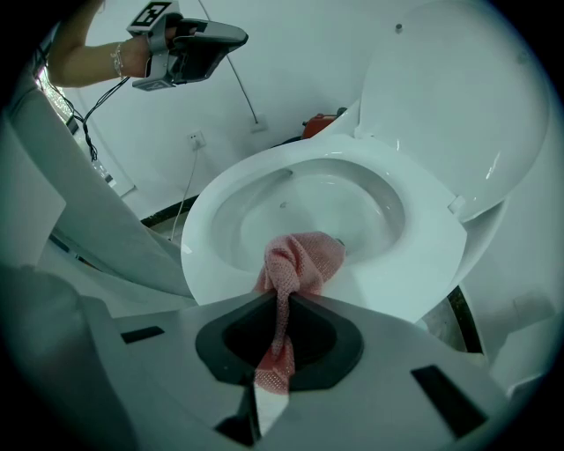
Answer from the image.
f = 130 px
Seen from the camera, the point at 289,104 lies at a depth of 23 inches.
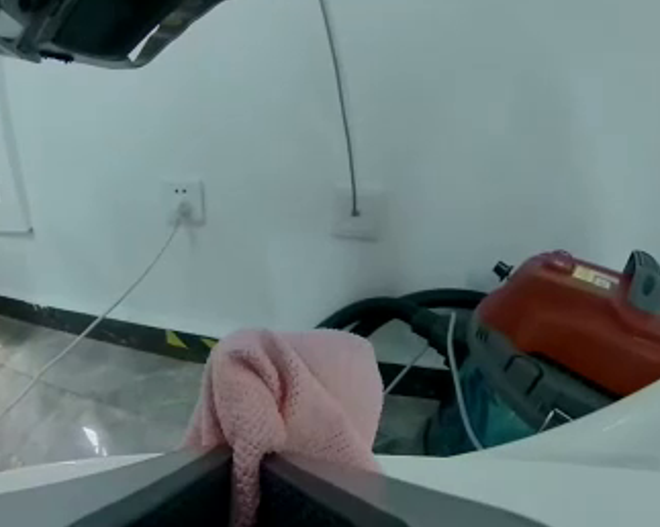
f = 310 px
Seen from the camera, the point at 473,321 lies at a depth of 17 inches.
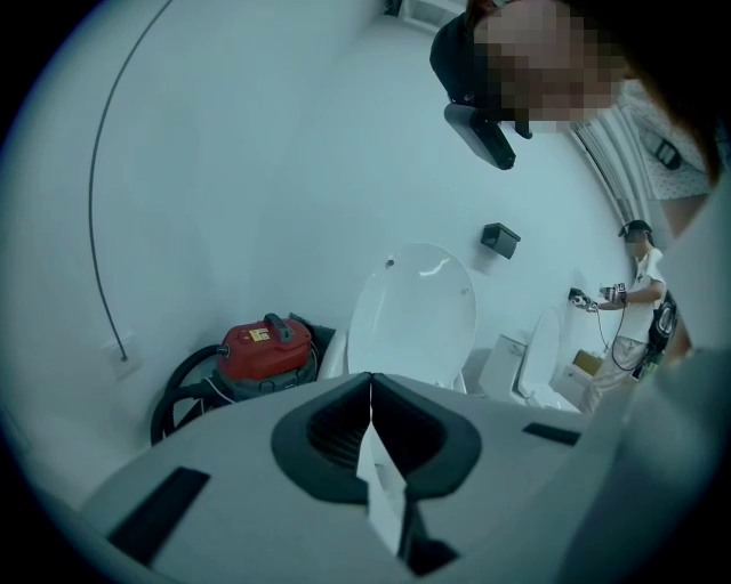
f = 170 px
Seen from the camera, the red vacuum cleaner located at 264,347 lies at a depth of 17 inches.
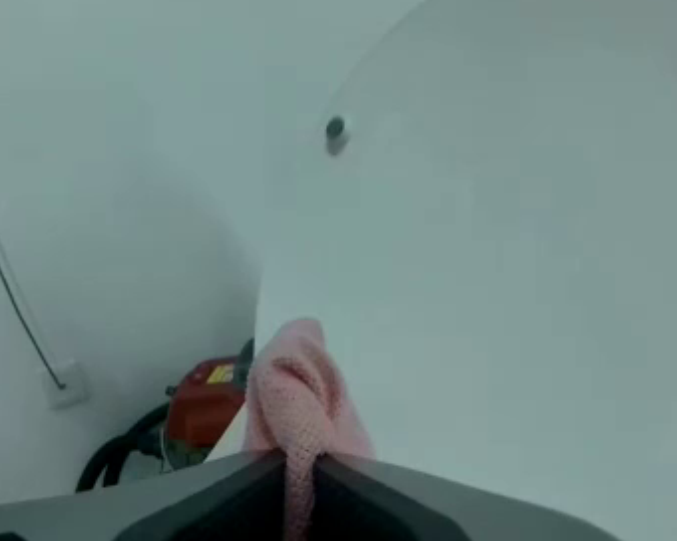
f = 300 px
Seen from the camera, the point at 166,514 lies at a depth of 2 inches.
